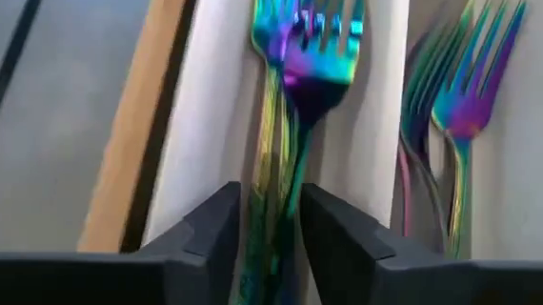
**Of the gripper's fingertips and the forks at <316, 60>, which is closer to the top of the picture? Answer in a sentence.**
The forks at <316, 60> is closer to the top edge than the gripper's fingertips.

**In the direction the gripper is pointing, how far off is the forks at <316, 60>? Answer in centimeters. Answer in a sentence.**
I'd say 0.9 centimeters.

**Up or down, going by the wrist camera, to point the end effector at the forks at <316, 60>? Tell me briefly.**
Up, toward the forks at <316, 60>.

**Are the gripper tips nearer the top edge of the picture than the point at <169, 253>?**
Yes.

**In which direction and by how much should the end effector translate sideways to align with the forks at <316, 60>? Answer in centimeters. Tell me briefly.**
Best guess: 1.4 centimeters right.

